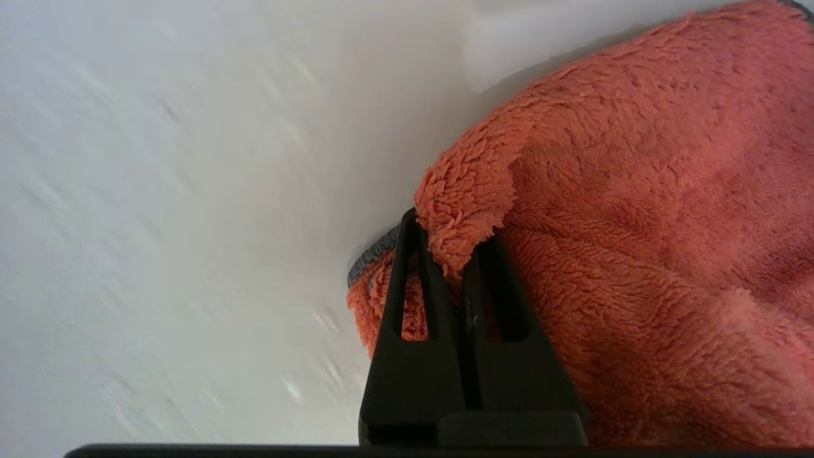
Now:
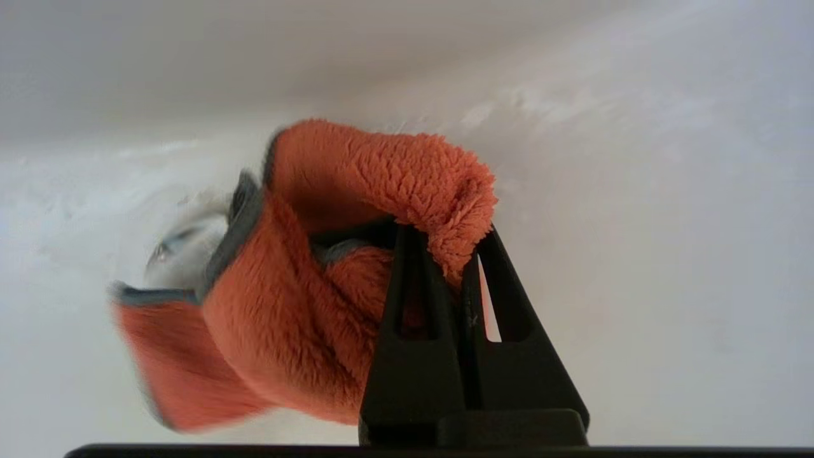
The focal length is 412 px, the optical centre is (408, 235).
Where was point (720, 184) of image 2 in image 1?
out of view
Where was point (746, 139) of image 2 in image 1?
out of view
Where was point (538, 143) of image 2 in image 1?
out of view
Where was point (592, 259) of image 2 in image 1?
out of view
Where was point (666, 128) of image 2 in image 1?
out of view
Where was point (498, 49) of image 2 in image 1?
out of view
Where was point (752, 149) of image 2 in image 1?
out of view
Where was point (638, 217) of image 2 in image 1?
out of view
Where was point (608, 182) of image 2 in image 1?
out of view
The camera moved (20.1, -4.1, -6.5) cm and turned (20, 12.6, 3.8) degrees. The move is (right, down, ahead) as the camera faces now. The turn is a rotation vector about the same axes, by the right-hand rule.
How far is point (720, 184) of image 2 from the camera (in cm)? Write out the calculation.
Same point in image 1: out of view, so can't triangulate
Depth ≈ 19.8 cm
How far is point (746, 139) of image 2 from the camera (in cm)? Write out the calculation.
Same point in image 1: out of view, so can't triangulate
Depth ≈ 19.2 cm
